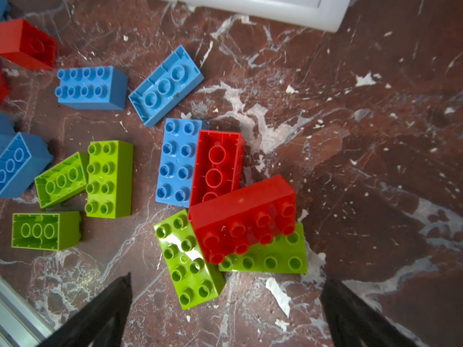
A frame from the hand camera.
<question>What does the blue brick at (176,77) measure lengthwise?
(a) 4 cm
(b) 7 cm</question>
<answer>(b) 7 cm</answer>
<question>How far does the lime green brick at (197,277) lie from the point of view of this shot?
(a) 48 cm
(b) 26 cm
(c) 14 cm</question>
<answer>(c) 14 cm</answer>
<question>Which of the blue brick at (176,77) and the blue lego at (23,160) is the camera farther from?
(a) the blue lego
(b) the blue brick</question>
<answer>(a) the blue lego</answer>
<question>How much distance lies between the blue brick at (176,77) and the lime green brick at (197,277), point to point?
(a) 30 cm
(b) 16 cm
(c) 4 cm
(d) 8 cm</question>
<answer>(b) 16 cm</answer>
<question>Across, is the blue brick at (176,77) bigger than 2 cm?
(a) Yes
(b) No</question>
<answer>(a) Yes</answer>
